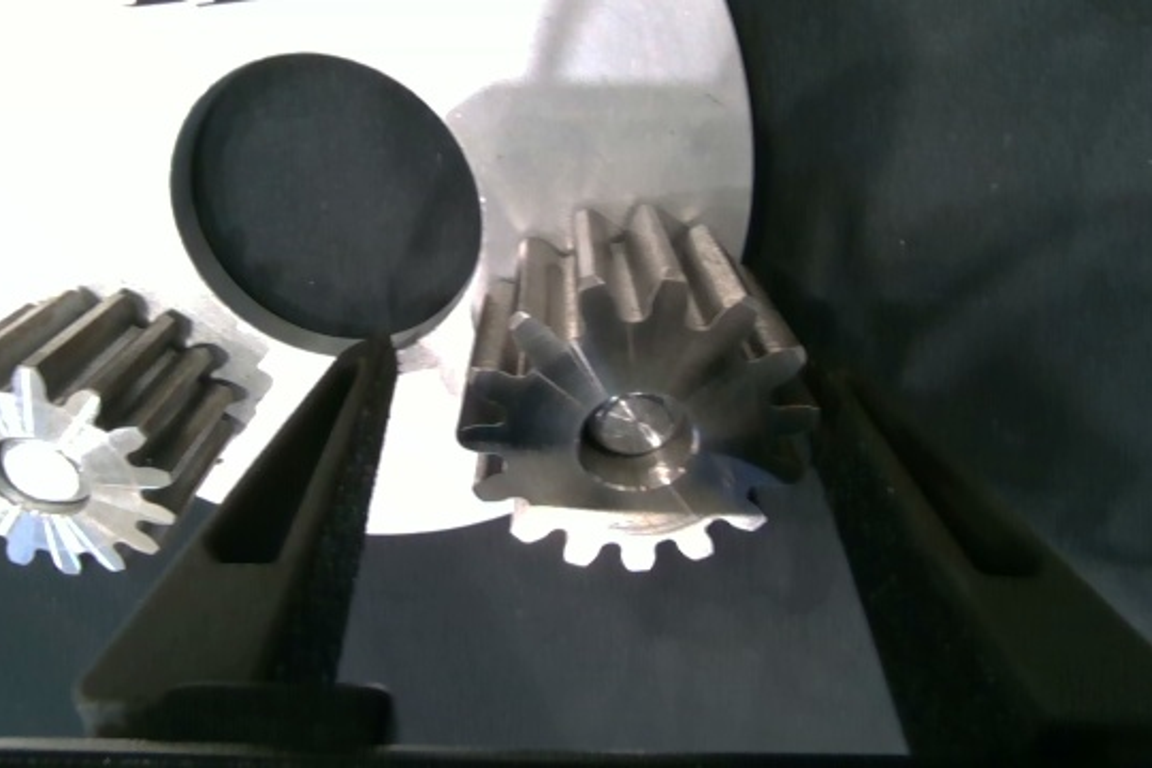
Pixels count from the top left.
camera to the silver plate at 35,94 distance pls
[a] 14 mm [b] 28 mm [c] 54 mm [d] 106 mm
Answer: d
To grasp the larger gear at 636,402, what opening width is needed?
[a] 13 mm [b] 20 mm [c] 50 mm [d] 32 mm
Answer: c
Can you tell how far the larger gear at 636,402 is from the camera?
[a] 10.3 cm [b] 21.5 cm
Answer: a
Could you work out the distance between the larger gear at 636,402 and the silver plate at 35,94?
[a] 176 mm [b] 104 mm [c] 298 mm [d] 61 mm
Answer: b
